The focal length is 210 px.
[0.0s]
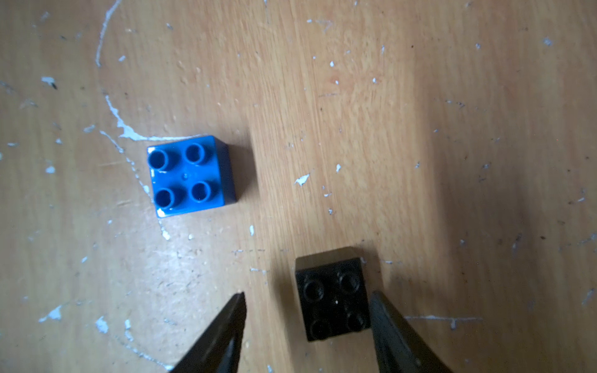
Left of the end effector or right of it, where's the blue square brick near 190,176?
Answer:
Left, as far as I can tell.
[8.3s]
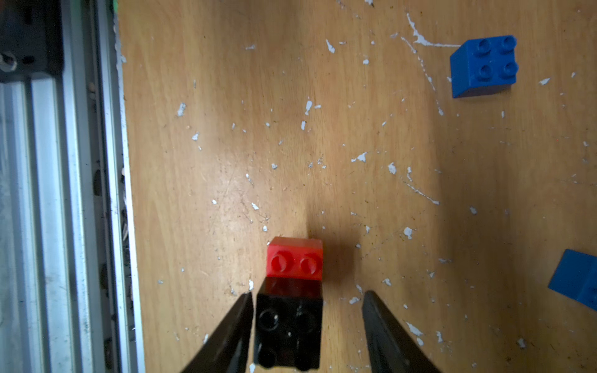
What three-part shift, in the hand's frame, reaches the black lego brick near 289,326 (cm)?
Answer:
0.6cm to the left, 0.3cm down and 0.8cm back to get there.
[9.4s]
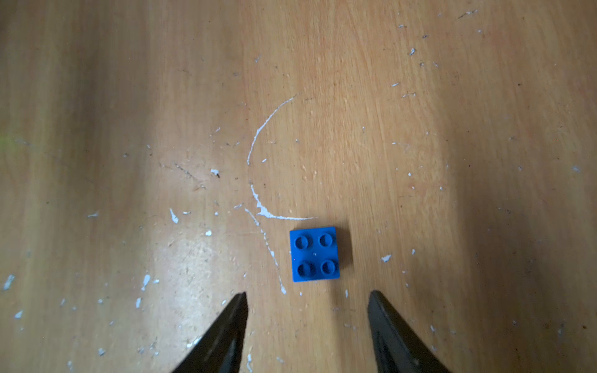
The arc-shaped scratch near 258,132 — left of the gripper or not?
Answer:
Yes.
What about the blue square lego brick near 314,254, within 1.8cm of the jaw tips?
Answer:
No.
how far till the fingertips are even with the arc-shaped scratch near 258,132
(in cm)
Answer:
I'd say 10.9cm.
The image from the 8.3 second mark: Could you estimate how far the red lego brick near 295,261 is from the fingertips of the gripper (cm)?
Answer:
It's 2.1cm.
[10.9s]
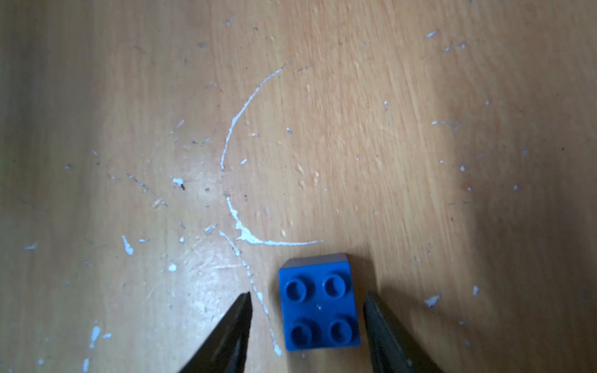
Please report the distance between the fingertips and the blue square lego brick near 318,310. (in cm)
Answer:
About 0.9cm.
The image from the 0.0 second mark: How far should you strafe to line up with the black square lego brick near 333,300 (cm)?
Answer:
Should be 1.4cm to the right.
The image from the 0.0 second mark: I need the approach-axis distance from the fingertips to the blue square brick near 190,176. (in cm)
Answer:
2.3cm more.
